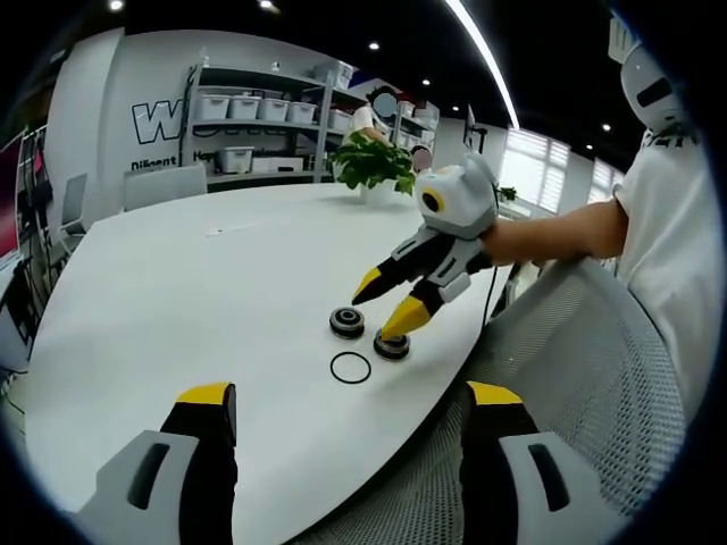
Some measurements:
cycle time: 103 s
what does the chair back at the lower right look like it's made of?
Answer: Grey mesh
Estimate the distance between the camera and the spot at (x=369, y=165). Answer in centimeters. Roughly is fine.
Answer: 86
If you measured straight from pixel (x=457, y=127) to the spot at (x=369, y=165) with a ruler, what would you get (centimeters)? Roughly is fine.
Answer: 549
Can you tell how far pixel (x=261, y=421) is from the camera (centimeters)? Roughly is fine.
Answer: 17
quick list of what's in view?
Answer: A white table with two round metal parts and a black ring, a hand-held gripper, a mesh chair, a leafy plant, shelves of bins and a person in white.
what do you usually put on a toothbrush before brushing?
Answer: Toothpaste
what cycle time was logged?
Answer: The logged cycle time was 103 s.
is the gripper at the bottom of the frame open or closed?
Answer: Open
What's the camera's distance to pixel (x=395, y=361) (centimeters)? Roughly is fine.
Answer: 26
